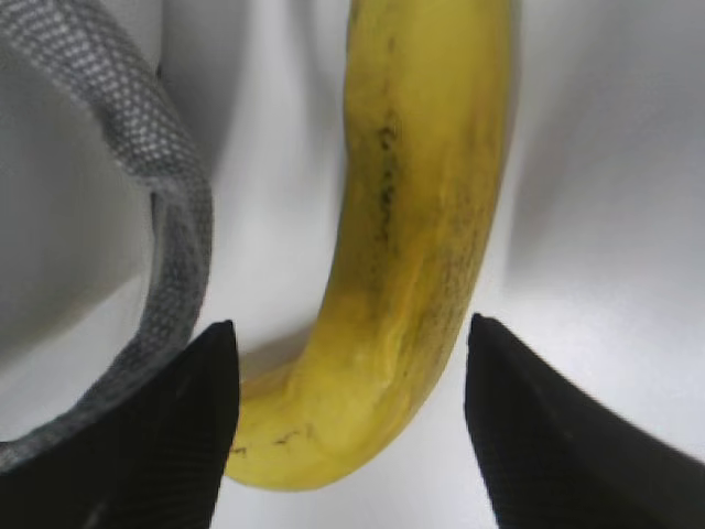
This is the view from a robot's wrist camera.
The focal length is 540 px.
the banana at (431,166) z distance from camera: 4.5 in.
farther target (the surface at (565,468), the surface at (540,111)): The surface at (540,111).
range offset the surface at (205,313) behind the surface at (427,234): 3.5 in.
closer to viewer the surface at (410,341) vs the surface at (381,460): The surface at (410,341).
the surface at (434,111) camera distance: 4.4 in.
true distance the surface at (205,313) to the banana at (431,166): 4.9 in.
